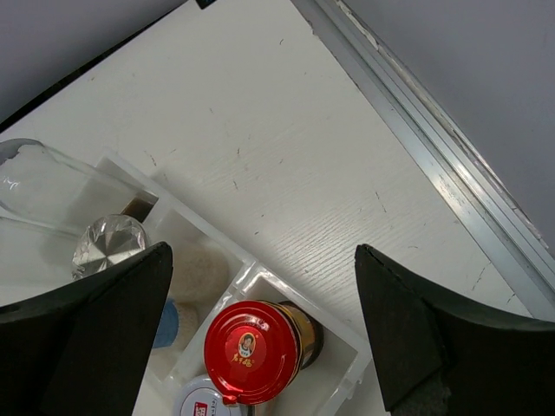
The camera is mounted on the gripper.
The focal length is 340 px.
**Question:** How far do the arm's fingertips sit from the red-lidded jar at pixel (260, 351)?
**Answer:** 10.3 centimetres

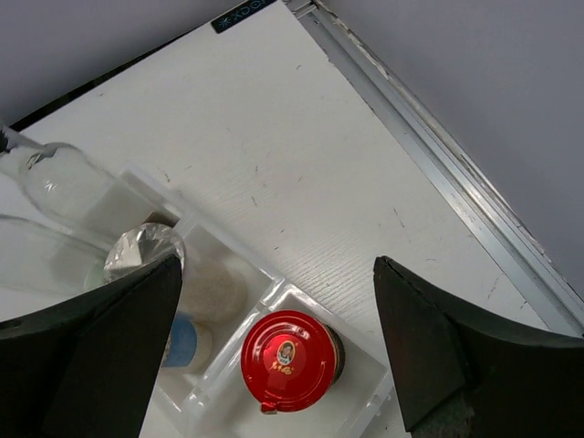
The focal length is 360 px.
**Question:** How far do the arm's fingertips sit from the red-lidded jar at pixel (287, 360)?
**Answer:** 11.8 centimetres

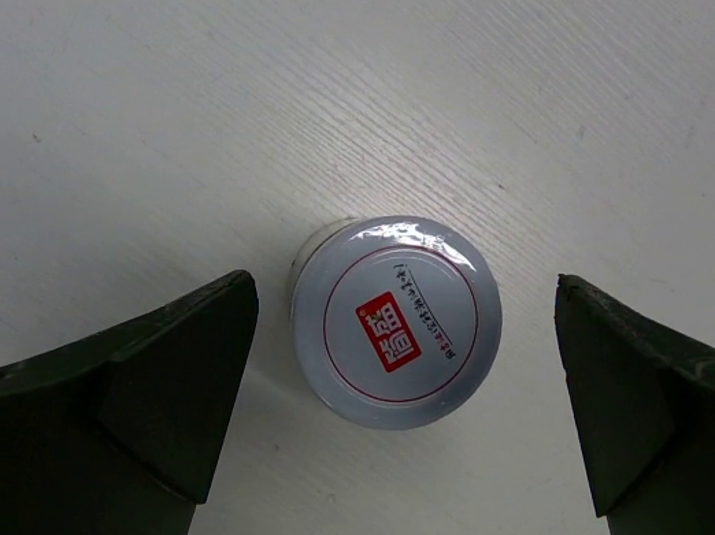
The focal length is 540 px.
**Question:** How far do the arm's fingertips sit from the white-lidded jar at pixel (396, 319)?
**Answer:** 1.0 centimetres

